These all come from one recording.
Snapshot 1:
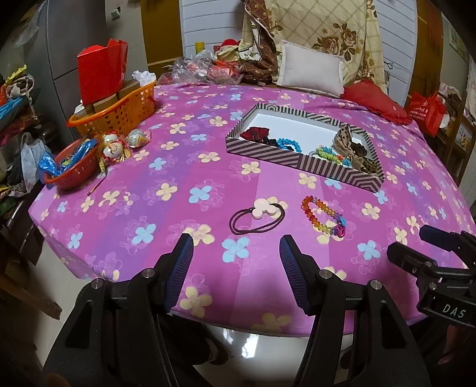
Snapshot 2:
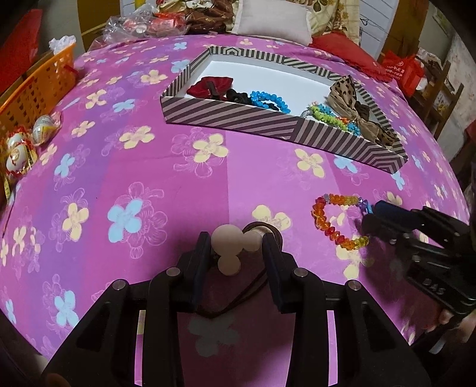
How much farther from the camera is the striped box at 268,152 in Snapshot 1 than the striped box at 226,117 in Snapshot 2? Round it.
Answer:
0.15 m
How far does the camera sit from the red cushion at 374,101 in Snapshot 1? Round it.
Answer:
~0.63 m
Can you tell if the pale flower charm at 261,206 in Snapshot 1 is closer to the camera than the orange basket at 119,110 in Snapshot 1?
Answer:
yep
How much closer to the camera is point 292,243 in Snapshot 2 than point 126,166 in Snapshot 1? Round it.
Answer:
0.22 m
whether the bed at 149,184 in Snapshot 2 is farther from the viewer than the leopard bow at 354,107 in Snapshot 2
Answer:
nope
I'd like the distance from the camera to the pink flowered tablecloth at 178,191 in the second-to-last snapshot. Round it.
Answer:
~0.30 m
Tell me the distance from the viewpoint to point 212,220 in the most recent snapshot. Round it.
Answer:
~0.14 m
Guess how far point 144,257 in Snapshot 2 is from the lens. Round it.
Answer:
~0.12 m
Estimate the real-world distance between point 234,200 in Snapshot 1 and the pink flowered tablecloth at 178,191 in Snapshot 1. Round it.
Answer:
~0.10 m
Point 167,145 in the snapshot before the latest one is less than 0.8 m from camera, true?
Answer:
yep
